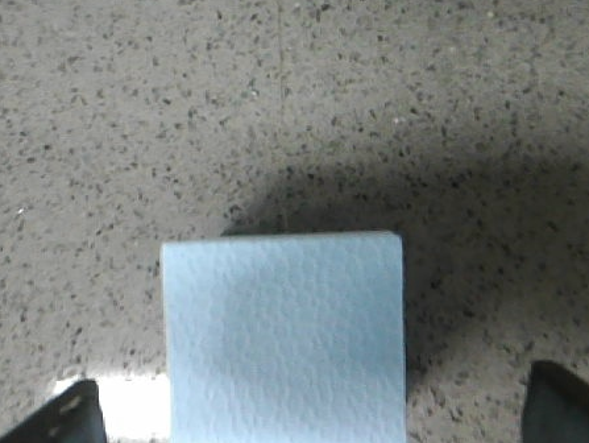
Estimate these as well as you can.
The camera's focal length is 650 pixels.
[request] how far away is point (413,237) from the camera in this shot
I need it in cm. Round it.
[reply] Maybe 22 cm.
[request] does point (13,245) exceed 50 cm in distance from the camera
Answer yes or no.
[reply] no
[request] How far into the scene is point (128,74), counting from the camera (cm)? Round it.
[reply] It's roughly 23 cm from the lens.
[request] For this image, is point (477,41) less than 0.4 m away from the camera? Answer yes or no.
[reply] yes
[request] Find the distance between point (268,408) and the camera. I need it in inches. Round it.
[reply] Looks like 6 in.
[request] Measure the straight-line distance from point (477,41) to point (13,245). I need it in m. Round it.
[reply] Roughly 0.17 m in a straight line.
